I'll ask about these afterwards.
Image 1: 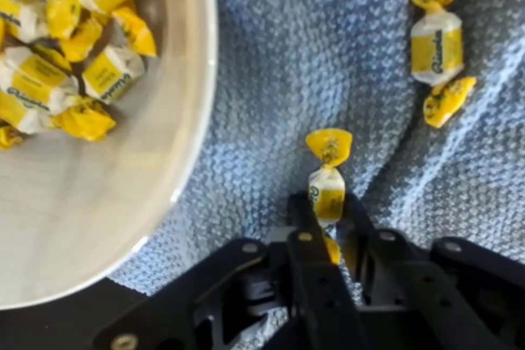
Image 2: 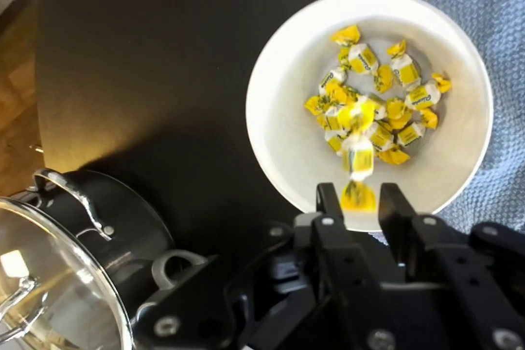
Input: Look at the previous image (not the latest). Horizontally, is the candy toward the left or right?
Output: left
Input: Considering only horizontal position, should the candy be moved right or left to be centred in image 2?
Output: left
